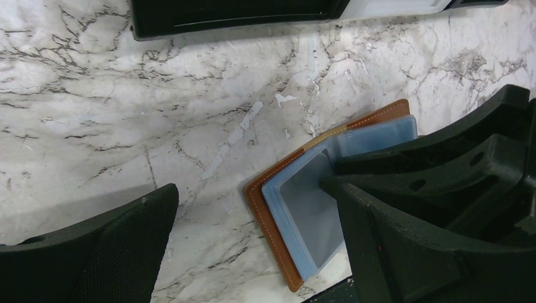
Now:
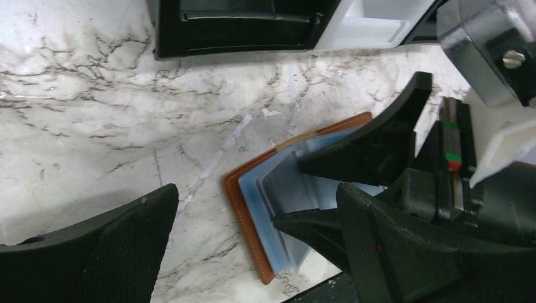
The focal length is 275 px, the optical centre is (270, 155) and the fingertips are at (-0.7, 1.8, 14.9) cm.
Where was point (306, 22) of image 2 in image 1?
out of view
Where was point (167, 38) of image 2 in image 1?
[146, 12]
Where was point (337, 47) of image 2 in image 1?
[368, 14]
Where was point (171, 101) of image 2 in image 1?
[163, 90]
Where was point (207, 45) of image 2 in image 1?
[202, 18]
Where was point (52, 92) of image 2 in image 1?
[11, 84]
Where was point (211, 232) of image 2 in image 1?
[216, 238]
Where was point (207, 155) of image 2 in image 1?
[209, 152]
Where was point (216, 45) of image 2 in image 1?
[213, 19]
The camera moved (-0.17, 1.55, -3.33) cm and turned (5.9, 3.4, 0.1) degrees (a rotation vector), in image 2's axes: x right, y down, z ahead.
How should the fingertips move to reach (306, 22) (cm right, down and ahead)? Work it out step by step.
Same point in image 1: out of view, so can't triangulate
Depth ≈ 18.7 cm
Right of the camera = (x − centre x) × depth ÷ focal length = (306 − 270) × 18.7 ÷ 275 = 2.4 cm
Down from the camera = (y − centre y) × depth ÷ focal length = (22 − 155) × 18.7 ÷ 275 = -9.0 cm
Offset = (right, down, depth) − fingertips = (2.4, -9.0, 18.7) − (-0.7, 1.8, 14.9) = (3.1, -10.8, 3.8) cm
Between the fingers? no
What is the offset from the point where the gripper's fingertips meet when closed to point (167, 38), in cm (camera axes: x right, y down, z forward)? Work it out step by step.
Same point in image 1: (146, 12)
Lens distortion: small
With the camera's turn undone = (146, 12) rotated by (-5.9, -3.4, -0.1) degrees = (132, 43)
Parallax in x = 132 − 167 = -35 px
Pixels from centre = 132 − 270 = -138 px
Depth = (focal length × move right − pixels from centre × move ahead) ÷ parallax = (275 × (-0.17) − (-138) × (-3.33)) ÷ (-35) = (-46.75 − 459.54) ÷ (-35) = -506.29 ÷ (-35) = 14.5 cm
Right of the camera = (x − centre x) × depth ÷ focal length = (167 − 270) × 14.5 ÷ 275 = -5.4 cm
Down from the camera = (y − centre y) × depth ÷ focal length = (38 − 155) × 14.5 ÷ 275 = -6.2 cm
Offset = (right, down, depth) − fingertips = (-5.4, -6.2, 14.5) − (-0.7, 1.8, 14.9) = (-4.7, -8.0, -0.4) cm
Between the fingers? no
